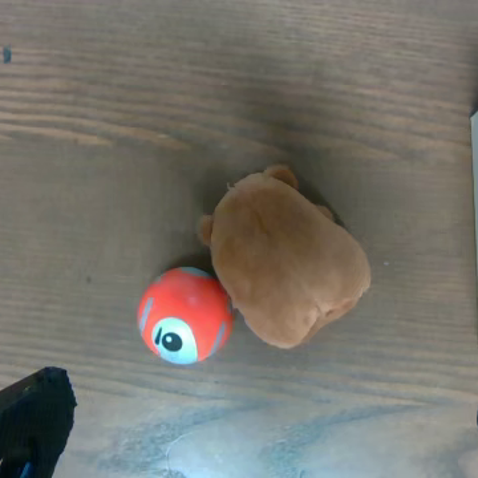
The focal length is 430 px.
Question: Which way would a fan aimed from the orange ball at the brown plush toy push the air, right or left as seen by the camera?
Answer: right

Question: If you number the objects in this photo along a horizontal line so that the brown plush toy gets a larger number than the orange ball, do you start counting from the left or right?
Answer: left

